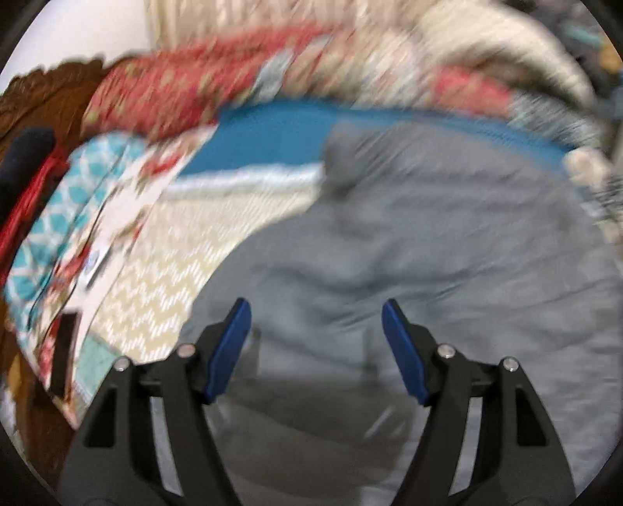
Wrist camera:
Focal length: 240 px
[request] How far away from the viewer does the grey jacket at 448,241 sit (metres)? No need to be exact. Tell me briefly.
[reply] The range from the camera to the grey jacket at 448,241 is 0.21 metres.
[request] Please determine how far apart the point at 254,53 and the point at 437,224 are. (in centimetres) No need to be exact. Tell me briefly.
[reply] The real-world distance between the point at 254,53 and the point at 437,224 is approximately 89 centimetres.
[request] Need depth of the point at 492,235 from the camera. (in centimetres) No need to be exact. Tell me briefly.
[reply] The camera sees the point at 492,235 at a depth of 20 centimetres.
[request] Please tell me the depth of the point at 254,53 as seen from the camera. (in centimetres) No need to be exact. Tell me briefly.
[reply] The point at 254,53 sits 65 centimetres from the camera.
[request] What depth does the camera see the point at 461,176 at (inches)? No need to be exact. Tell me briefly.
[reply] Looking through the camera, the point at 461,176 is about 10 inches away.
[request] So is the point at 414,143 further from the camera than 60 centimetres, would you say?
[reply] no
